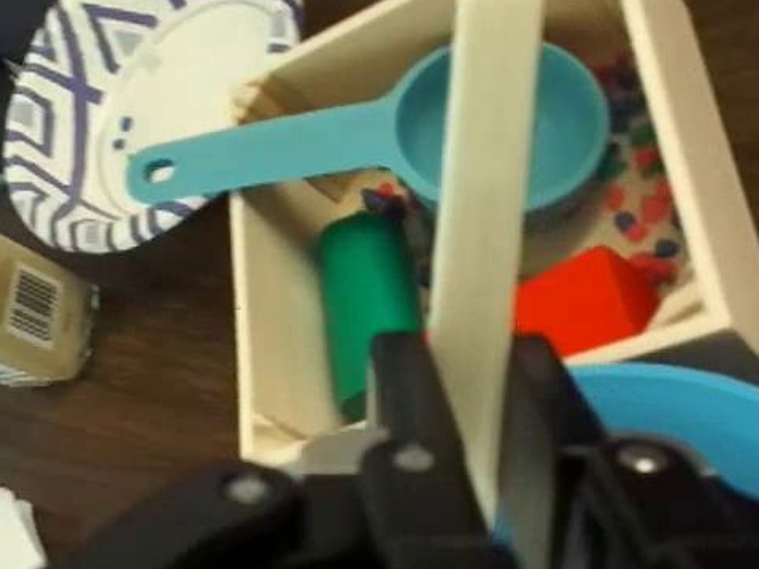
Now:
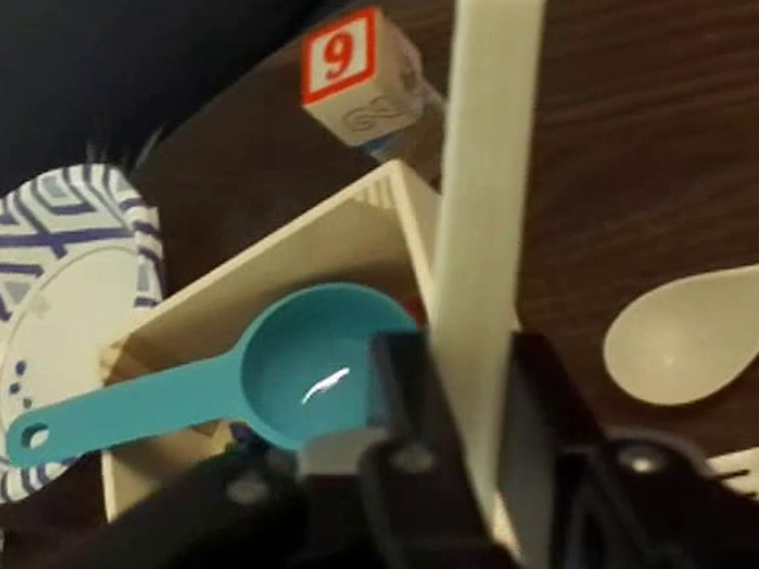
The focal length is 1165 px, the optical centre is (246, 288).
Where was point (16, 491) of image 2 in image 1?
[123, 241]
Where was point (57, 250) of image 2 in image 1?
[175, 1]
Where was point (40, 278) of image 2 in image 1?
[154, 31]
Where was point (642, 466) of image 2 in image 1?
on the gripper
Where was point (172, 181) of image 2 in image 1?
out of view
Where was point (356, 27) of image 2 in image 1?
out of view
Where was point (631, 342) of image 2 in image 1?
out of view
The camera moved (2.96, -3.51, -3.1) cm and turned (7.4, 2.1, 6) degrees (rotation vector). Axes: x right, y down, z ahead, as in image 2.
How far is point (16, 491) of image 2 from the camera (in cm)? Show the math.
In image 1: (123, 241)
Lens distortion: small
With the camera's turn undone = (123, 241) rotated by (-7.4, -2.1, -6) degrees = (83, 407)
Shift in y = 407 - 491 = -84 px
Pixels from centre = 407 - 288 = 119 px
Depth = (focal length * move down - pixels from centre * move ahead) / shift = (1165 * (-3.51) - 119 * (-3.1)) / (-84) = (-4089.15 - (-368.9)) / (-84) = -3720.25 / (-84) = 44.3 cm
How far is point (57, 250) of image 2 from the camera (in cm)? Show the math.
In image 1: (175, 1)
Lens distortion: small
With the camera's turn undone = (175, 1) rotated by (-7.4, -2.1, -6) degrees = (113, 167)
Shift in y = 167 - 250 = -83 px
Pixels from centre = 167 - 288 = -121 px
Depth = (focal length * move down - pixels from centre * move ahead) / shift = (1165 * (-3.51) - (-121) * (-3.1)) / (-83) = (-4089.15 - 375.1) / (-83) = -4464.25 / (-83) = 53.8 cm
